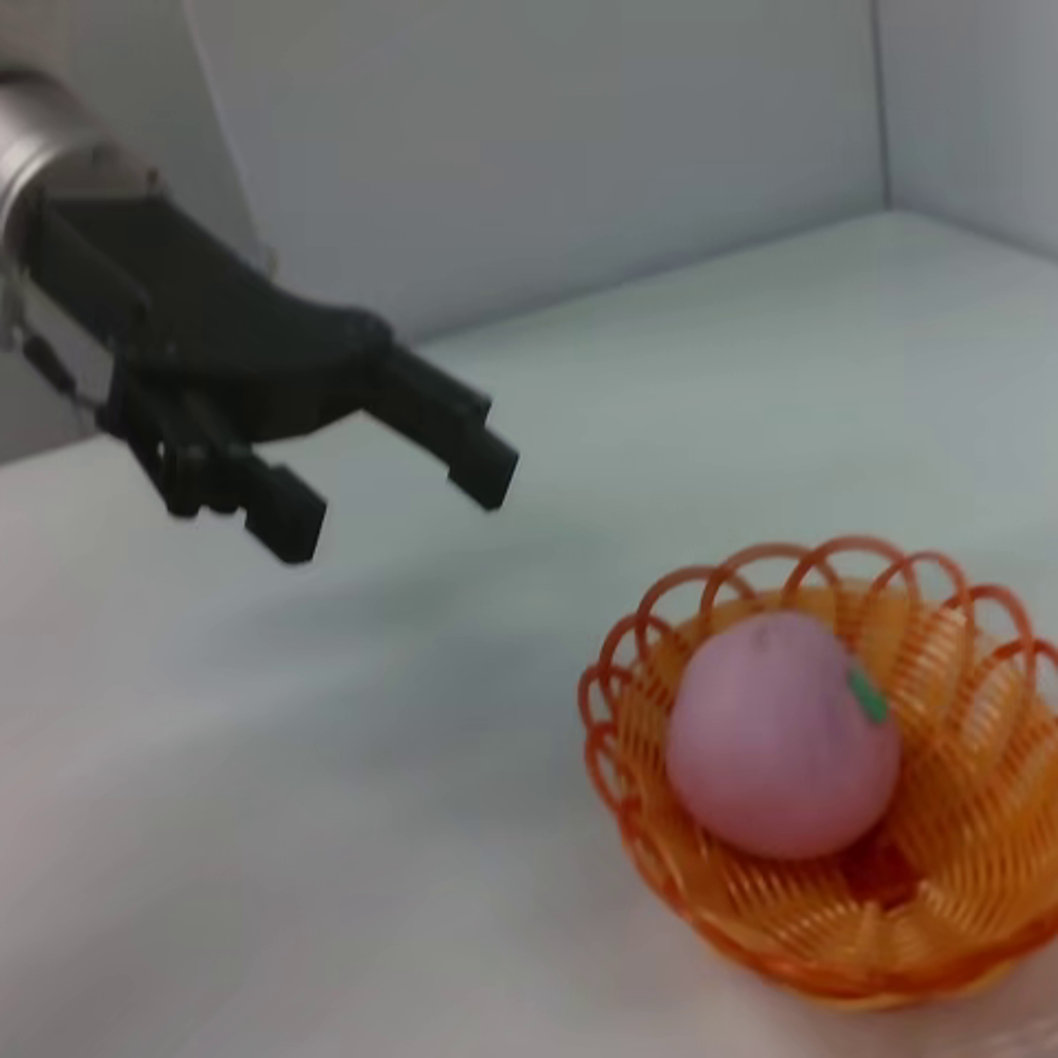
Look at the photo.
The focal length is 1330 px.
> Give me the width of the peach located at 781,739, please. Answer in a sentence.
The estimated width of the peach located at 781,739 is 6.0cm.
> How much is the distance from the basket located at 1008,752 to the peach located at 781,739? Answer in a sentence.
The 3D distance between the basket located at 1008,752 and the peach located at 781,739 comes to 6.7cm.
> Give me the range from the camera to the peach located at 781,739. Answer in a sentence.
The distance from the camera to the peach located at 781,739 is 33.5cm.
